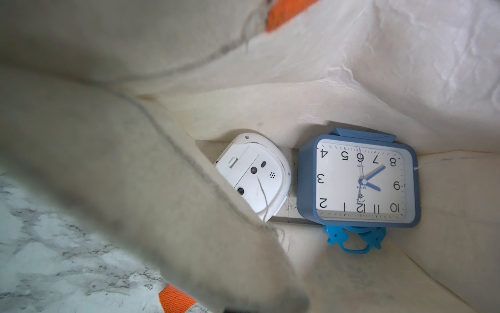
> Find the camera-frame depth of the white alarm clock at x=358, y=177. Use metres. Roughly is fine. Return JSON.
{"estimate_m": 0.21}
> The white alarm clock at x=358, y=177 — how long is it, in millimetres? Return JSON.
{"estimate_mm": 157}
